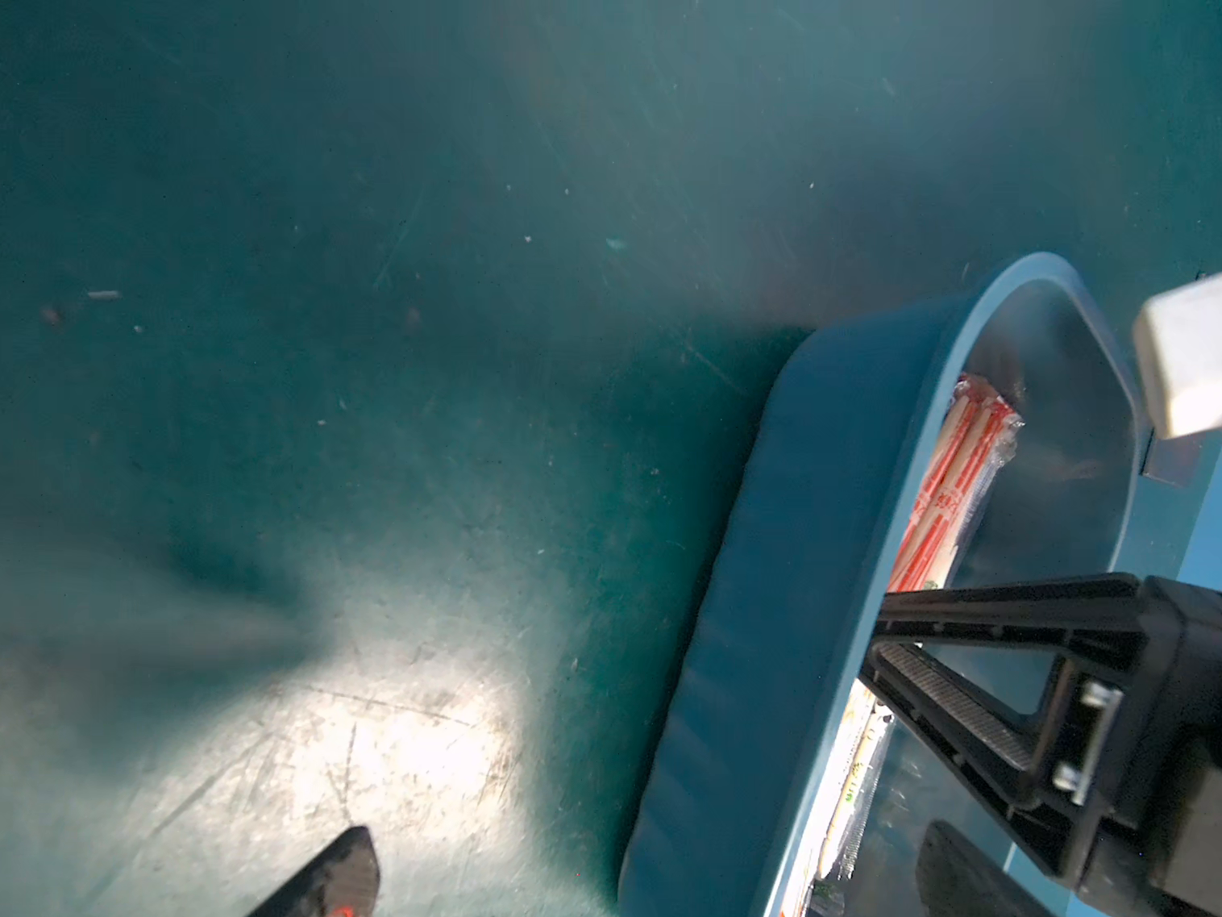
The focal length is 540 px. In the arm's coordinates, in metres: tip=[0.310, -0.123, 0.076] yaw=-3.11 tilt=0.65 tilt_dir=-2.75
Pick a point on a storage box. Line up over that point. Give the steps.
Storage box: pixel (721, 638)
Spot straight below the gripper: (515, 652)
Error right in the picture: about 0.054 m
Error up in the picture: about -0.004 m
Picture right, in the arm's axes = (cos(yaw), sin(yaw)) = (cos(-3.11), sin(-3.11)) = (-1.000, -0.032)
Picture up, in the arm's axes = (-sin(yaw), cos(yaw)) = (0.032, -1.000)
Move = error right * picture right + error up * picture up = 0.054 * (-1.000, -0.032) + (-0.004) * (0.032, -1.000) = (-0.054, 0.002) m
New position = tip + move = (0.310, -0.123) + (-0.054, 0.002) = (0.256, -0.121) m
Distance to move = sqrt((-0.054)^2 + 0.002^2) = 0.054 m
Lined up before moving (within 0.02 m)? 0.054 >= 0.02, so no
